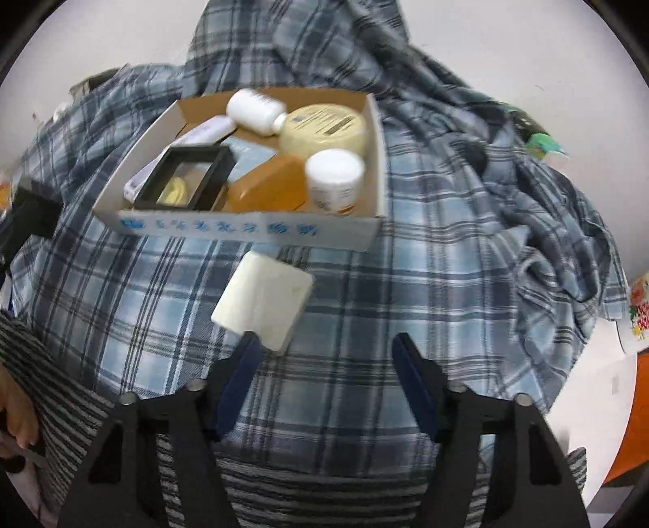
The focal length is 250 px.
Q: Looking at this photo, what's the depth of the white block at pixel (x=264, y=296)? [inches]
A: 5.4 inches
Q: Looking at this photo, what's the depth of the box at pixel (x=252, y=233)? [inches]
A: 6.4 inches
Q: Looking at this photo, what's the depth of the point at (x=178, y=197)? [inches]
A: 7.2 inches
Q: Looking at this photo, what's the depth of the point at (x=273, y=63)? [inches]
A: 8.4 inches
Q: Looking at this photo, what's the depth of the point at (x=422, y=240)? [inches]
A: 7.2 inches
